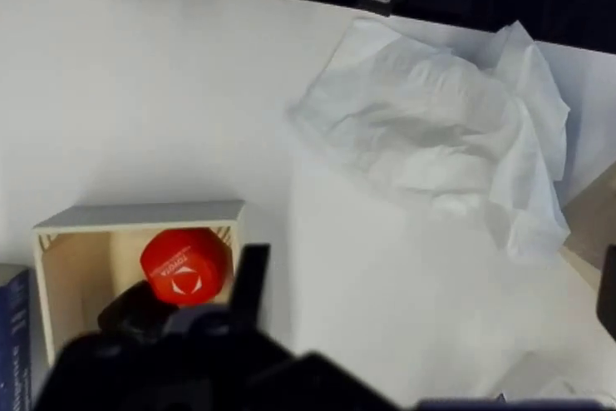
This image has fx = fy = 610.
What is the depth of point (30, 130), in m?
0.44
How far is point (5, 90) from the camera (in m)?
0.43
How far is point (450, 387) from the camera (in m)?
0.48
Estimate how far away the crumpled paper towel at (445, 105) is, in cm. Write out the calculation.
True size: about 17.5 cm
Edges: (336, 50), (563, 165)
Apparent size = sqrt((563 - 336)^2 + (165 - 50)^2) = 254 px
Depth = focal length * true size / apparent size = 610 * 17.5 / 254 = 42.0 cm
